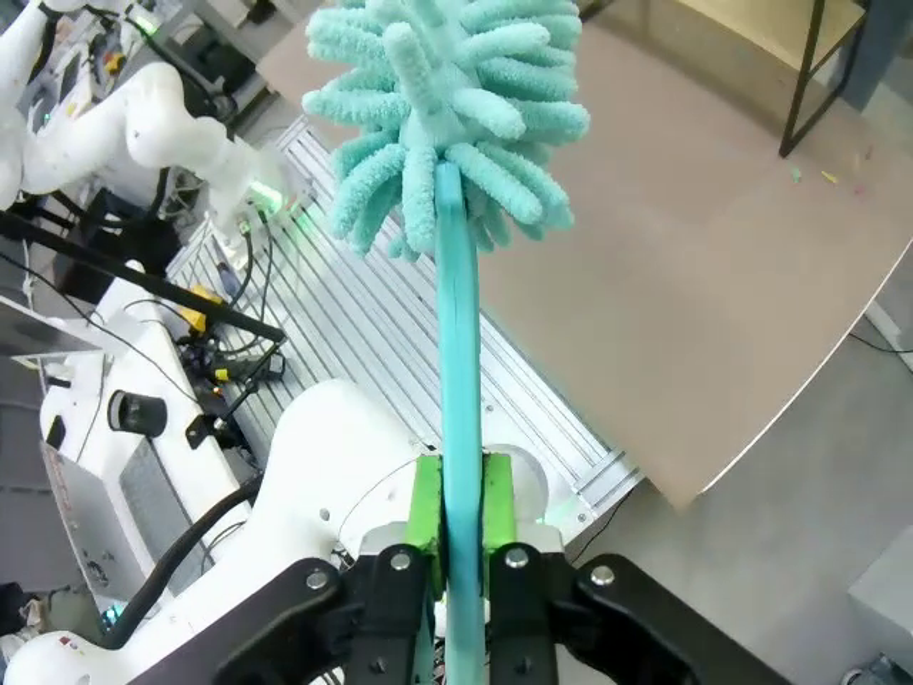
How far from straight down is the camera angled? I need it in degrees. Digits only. 27
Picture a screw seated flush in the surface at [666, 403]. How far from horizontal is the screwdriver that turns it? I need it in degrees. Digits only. 90
